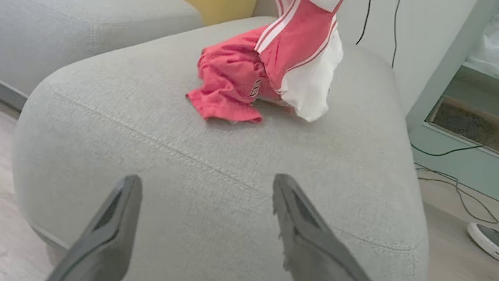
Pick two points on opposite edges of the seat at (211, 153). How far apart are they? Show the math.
True span ≈ 51.2 cm
Opposite edges: (62, 67), (426, 276)
Span in the image = √((426 - 62)² + (276 - 67)²) = 420 px
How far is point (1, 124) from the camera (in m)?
0.833
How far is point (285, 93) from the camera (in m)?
0.388
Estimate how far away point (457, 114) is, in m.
1.293
